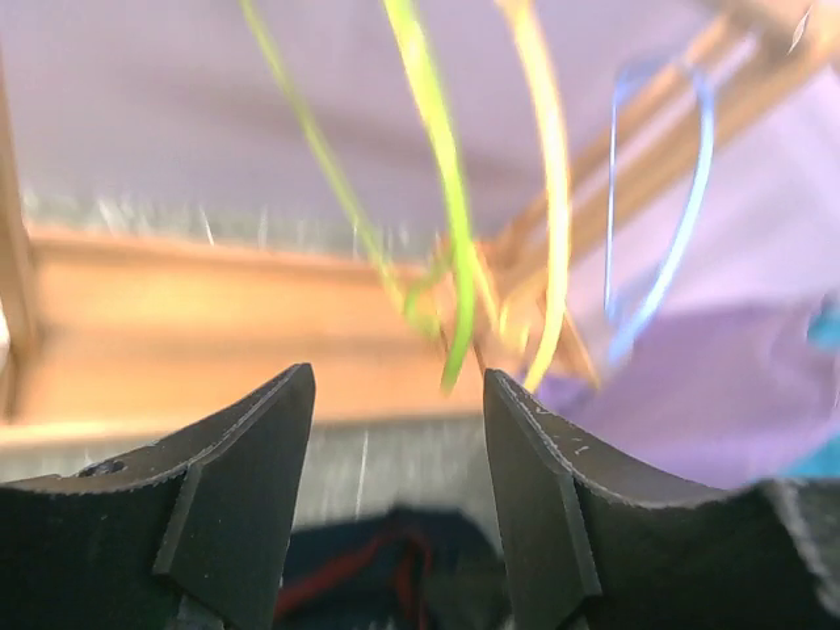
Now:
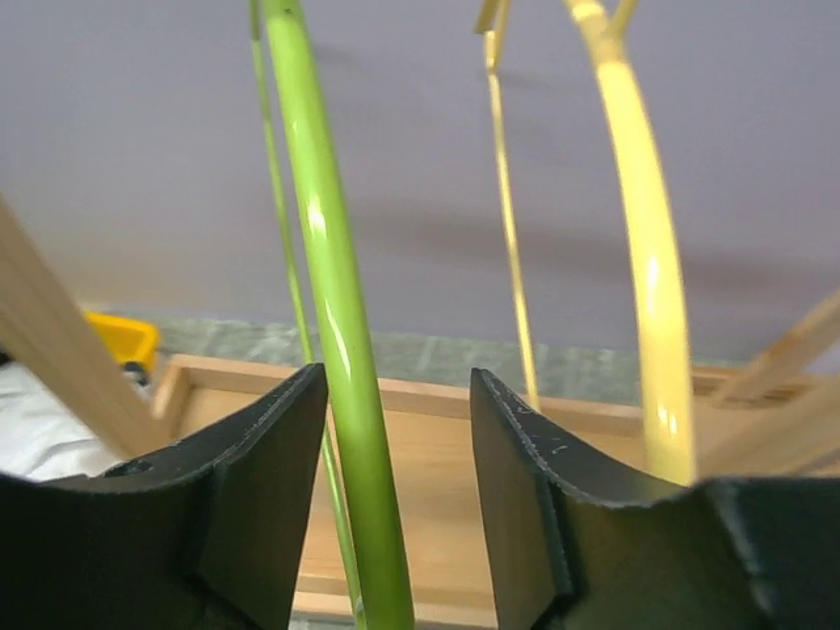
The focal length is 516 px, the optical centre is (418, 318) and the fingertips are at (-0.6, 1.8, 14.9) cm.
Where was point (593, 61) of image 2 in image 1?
[511, 22]
